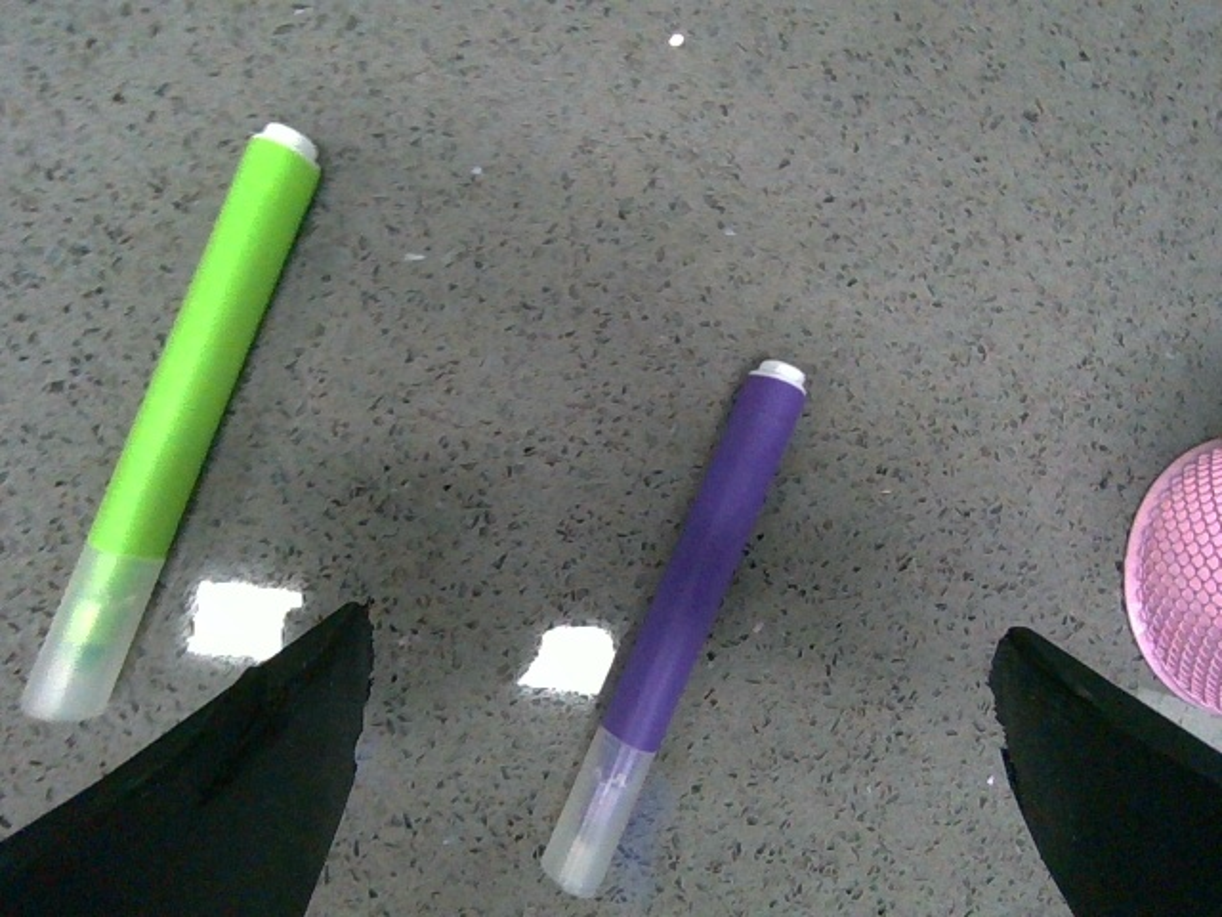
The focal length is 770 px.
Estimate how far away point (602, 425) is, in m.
0.18
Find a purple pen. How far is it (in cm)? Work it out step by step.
Pixel: (682, 612)
Opposite edges: (645, 614), (705, 639)
Apparent span = √((705 - 645)² + (639 - 614)²) = 65 px
True span ≈ 1.5 cm
Depth = focal length · true span / apparent span = 770 · 1.5 / 65 = 17.8 cm
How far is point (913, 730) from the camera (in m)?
0.20
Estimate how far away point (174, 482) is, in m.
0.15
